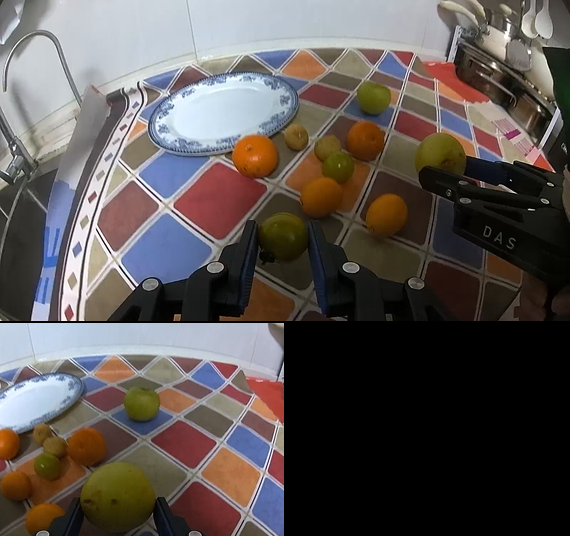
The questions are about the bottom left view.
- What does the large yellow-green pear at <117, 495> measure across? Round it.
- I'd say 4cm.
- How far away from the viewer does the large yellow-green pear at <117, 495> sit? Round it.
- Roughly 9cm.
